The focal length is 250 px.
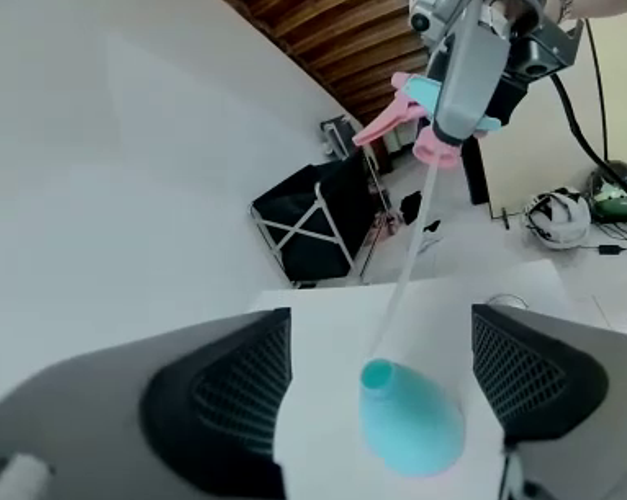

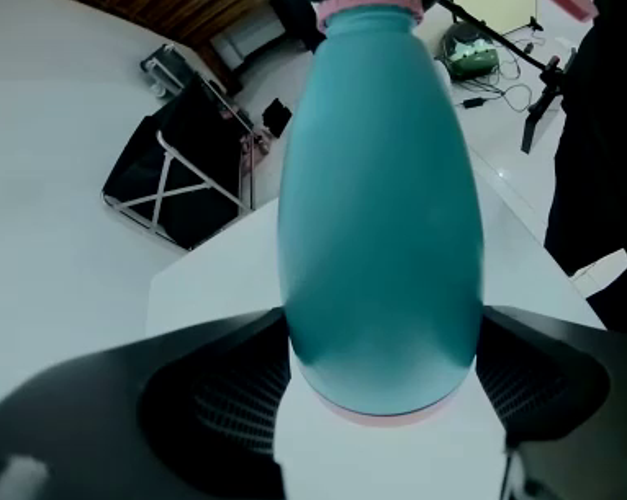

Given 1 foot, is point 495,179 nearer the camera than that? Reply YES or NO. NO
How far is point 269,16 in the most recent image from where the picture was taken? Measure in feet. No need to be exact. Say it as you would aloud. nine feet
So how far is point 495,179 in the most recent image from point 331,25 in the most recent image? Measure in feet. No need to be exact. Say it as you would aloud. four feet
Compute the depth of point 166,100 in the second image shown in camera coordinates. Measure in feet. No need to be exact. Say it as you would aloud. five feet
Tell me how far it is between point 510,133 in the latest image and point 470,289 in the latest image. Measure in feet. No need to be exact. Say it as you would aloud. five feet
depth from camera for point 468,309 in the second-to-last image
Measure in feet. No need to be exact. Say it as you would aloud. one foot
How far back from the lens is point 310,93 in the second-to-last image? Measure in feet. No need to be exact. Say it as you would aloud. seven feet
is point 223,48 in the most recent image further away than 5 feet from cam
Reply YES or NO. YES
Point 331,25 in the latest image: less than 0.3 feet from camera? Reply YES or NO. YES
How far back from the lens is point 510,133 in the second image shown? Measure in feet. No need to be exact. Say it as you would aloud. three feet
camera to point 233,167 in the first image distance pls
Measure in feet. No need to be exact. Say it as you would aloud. five feet
